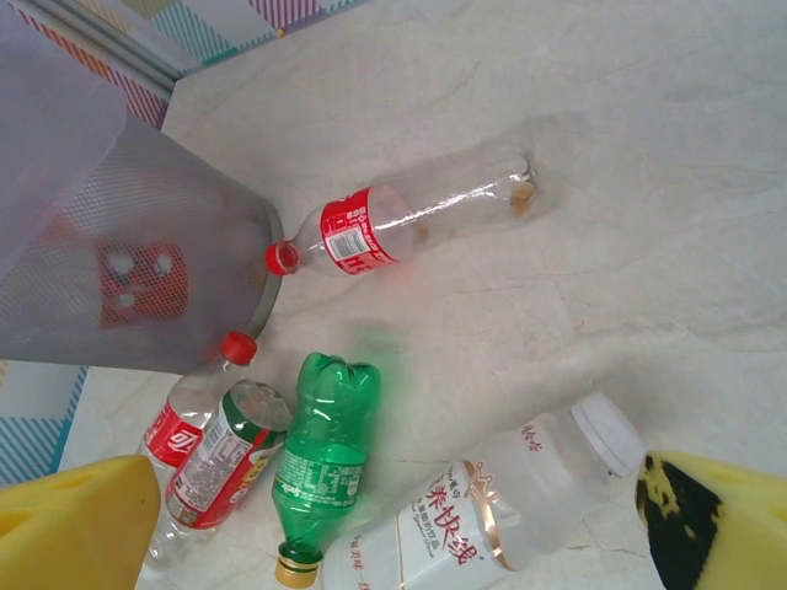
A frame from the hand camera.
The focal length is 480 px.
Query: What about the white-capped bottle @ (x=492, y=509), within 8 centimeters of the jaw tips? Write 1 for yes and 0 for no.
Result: 0
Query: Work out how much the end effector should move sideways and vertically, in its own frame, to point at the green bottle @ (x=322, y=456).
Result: 4.6 centimeters to the left, 16.7 centimeters down
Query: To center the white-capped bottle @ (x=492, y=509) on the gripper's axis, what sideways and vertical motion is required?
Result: 5.0 centimeters to the right, 12.8 centimeters down
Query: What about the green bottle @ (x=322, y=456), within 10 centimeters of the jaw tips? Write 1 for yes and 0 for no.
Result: 0
